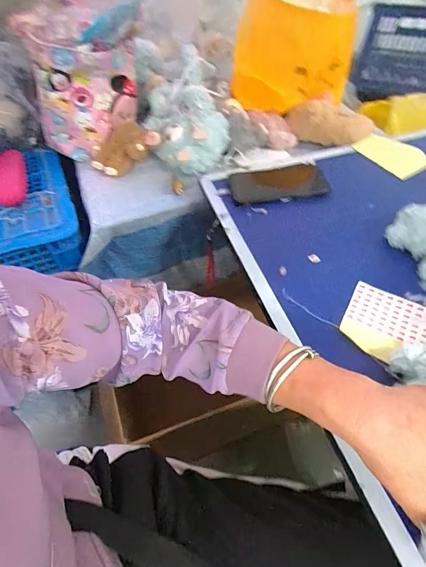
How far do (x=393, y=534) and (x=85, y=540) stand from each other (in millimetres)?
285

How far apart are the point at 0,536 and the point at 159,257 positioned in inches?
19.87

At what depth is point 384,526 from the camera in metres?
0.288

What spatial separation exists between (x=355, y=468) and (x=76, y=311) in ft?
0.937

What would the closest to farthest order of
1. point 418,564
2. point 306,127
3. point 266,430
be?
point 418,564
point 306,127
point 266,430

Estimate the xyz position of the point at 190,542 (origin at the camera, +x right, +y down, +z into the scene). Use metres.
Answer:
(-0.024, 0.275, 0.354)

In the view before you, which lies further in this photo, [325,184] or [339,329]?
[325,184]

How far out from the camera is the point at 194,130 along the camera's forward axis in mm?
606

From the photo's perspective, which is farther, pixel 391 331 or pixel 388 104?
pixel 388 104

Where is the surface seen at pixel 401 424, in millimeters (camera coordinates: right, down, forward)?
(142, 106, 251)

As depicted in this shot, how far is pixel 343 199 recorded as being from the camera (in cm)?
54.8

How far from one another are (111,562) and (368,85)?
1.571 metres

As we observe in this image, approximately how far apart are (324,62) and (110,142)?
43.3 centimetres

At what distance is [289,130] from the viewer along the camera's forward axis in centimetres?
68.5

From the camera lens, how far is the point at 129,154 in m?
0.635

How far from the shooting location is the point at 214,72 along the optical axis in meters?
0.741

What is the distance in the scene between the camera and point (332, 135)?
675mm

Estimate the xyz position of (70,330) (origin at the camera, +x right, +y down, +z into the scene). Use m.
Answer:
(-0.111, 0.037, 0.259)

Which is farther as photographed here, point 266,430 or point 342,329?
point 266,430

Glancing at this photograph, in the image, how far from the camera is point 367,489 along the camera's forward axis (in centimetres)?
30.1

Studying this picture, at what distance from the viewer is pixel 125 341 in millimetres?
301

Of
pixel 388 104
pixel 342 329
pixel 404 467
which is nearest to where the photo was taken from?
pixel 404 467

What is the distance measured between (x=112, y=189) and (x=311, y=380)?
0.500 m
